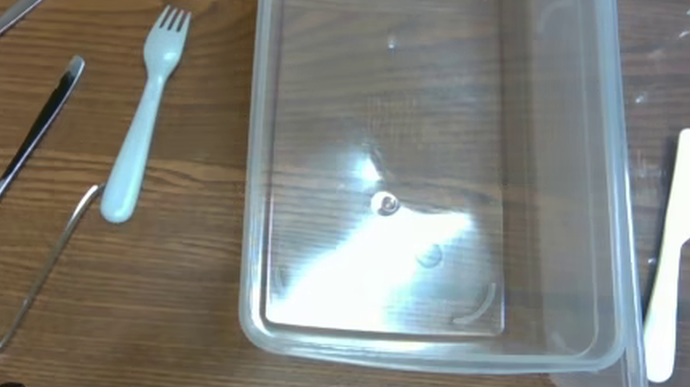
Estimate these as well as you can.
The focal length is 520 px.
The estimated depth of pixel 77,104 from the camera is thirteen inches.
The range from the camera to pixel 55,82 is thirteen inches.
Looking through the camera, pixel 66,224 is about twelve inches away.
